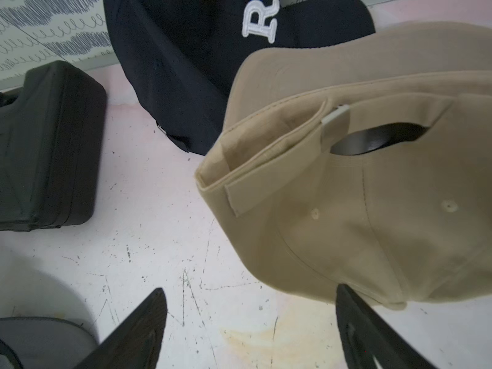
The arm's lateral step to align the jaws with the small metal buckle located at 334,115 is 45 millimetres right.
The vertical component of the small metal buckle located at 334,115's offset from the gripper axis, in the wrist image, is 67 millimetres up.
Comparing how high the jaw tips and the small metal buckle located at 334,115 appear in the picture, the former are lower.
